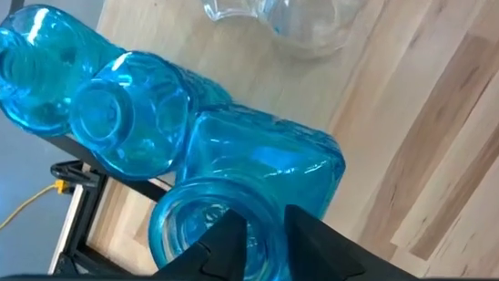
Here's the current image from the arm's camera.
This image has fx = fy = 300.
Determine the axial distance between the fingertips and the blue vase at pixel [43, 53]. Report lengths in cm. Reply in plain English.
Along the gripper's pointing direction, the blue vase at pixel [43, 53] lies ahead of the fingertips by 6.0 cm.
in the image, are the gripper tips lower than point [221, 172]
Yes.
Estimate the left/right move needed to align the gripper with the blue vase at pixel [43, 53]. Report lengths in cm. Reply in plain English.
The left/right gap between the gripper fingers and the blue vase at pixel [43, 53] measures 11.1 cm to the left.
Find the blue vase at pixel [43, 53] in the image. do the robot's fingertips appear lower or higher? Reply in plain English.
In the image, the robot's fingertips appear lower than the blue vase at pixel [43, 53].
